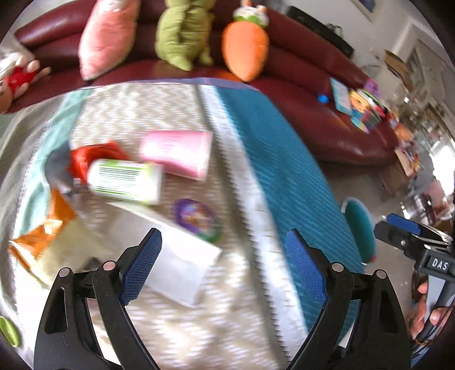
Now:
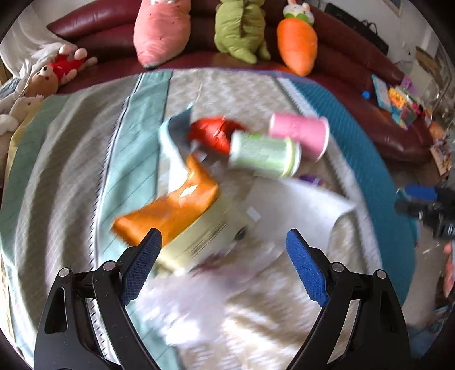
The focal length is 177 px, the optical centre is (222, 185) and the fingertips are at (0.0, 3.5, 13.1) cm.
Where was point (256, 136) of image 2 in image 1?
[114, 164]
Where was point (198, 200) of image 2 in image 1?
[50, 231]
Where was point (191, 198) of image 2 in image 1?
[47, 229]
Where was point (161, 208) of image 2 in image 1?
[36, 235]
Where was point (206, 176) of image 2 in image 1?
[63, 208]
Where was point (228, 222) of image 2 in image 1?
[74, 251]
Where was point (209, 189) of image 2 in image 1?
[58, 222]
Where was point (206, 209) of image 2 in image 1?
[55, 239]
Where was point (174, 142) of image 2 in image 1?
[48, 176]
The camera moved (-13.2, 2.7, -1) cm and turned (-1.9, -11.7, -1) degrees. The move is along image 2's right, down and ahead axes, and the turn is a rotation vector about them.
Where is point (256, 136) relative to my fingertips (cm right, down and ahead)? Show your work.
In image 1: (114, 164)
Lens distortion: too large to triangulate
Depth by eye ≈ 21.3 cm
Right of the camera ≈ 4.3 cm
Down from the camera ≈ -6.2 cm
Offset = (right, down, depth) − fingertips = (4.3, -6.2, 21.3) − (0.0, 3.5, 13.1) = (4.3, -9.7, 8.2) cm
Between the fingers? no
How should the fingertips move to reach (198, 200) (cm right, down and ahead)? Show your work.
In image 1: (50, 231)
Lens distortion: too large to triangulate
Depth by eye ≈ 15.2 cm
Right of the camera = (x − centre x) × depth ÷ focal length = (198 − 222) × 15.2 ÷ 177 = -2.1 cm
Down from the camera = (y − centre y) × depth ÷ focal length = (200 − 185) × 15.2 ÷ 177 = 1.3 cm
Offset = (right, down, depth) − fingertips = (-2.1, 1.3, 15.2) − (0.0, 3.5, 13.1) = (-2.1, -2.2, 2.1) cm
Between the fingers? no
